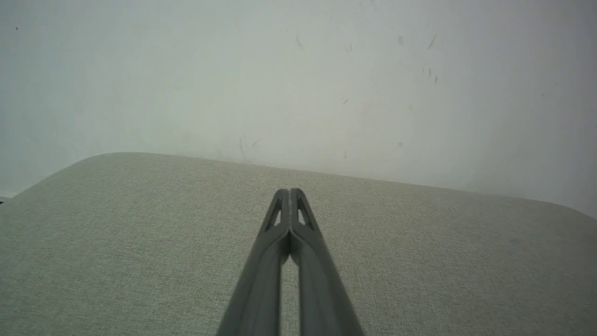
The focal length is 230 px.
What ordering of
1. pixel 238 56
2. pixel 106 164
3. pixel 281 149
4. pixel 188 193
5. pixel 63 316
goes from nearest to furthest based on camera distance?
1. pixel 63 316
2. pixel 188 193
3. pixel 106 164
4. pixel 238 56
5. pixel 281 149

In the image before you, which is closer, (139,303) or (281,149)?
(139,303)

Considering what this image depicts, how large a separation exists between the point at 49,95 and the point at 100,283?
0.639 metres

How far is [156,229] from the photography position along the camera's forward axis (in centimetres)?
26.1

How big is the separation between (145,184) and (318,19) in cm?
42.6

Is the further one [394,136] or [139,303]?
[394,136]

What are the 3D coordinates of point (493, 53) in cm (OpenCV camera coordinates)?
(39.7, -21.8, 44.7)

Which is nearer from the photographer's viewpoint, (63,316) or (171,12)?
(63,316)

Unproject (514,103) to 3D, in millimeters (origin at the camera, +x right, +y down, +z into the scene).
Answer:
(477, -128, 485)

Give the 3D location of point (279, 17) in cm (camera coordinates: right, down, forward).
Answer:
(-3.6, -28.3, 44.8)

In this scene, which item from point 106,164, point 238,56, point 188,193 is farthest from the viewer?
point 238,56

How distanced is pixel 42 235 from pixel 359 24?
0.579 m

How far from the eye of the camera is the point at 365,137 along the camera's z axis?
54.2cm

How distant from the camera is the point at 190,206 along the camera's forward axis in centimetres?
29.8

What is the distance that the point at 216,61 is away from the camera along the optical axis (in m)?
0.493

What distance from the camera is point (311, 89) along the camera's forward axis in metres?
0.503

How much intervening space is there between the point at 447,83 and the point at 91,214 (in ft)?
2.146

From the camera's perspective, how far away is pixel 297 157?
1.900 ft

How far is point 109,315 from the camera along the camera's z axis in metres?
0.180

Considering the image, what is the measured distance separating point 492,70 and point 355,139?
0.313 metres

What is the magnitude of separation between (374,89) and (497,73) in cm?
25.6

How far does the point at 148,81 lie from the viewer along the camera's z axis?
0.522 meters

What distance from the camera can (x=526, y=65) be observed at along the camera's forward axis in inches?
17.74
